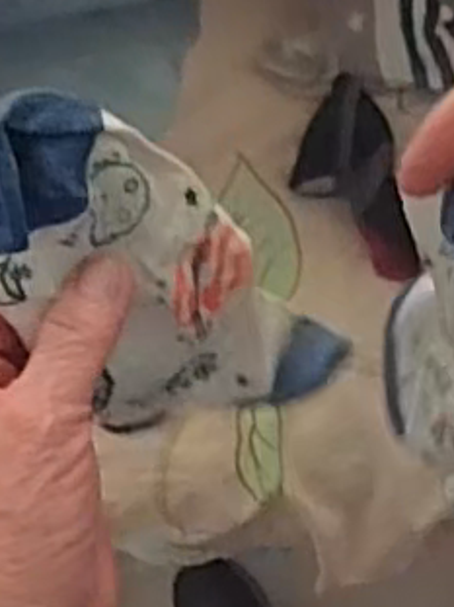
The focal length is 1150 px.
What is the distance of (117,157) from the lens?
0.34m

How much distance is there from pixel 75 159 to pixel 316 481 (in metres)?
0.41

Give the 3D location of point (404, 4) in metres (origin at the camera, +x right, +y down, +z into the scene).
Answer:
(0.105, -0.175, 0.709)

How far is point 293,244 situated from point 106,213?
378 mm

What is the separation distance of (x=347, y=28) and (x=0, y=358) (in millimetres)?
441

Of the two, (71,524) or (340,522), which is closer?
(71,524)

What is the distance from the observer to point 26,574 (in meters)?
0.31

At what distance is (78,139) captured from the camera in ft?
1.12

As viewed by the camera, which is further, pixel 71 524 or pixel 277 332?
pixel 277 332

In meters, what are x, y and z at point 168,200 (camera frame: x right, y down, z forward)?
(-0.018, -0.031, 0.357)

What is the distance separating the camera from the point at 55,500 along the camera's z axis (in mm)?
315

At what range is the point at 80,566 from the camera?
32.2 centimetres

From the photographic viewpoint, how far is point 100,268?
0.35 meters

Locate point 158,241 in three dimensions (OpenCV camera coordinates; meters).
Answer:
(-0.021, -0.019, 0.357)

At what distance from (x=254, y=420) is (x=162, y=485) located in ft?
0.24

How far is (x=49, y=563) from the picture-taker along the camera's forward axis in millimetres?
313

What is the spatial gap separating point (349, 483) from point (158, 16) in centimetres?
30.8

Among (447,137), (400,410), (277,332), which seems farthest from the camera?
(400,410)

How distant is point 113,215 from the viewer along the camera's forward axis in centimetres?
35.5

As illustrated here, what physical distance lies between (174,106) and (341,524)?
28.8 centimetres

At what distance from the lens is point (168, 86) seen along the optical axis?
750mm

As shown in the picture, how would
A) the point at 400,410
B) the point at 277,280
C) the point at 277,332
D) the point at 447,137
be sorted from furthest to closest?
the point at 277,280 → the point at 400,410 → the point at 277,332 → the point at 447,137

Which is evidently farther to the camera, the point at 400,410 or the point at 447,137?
the point at 400,410
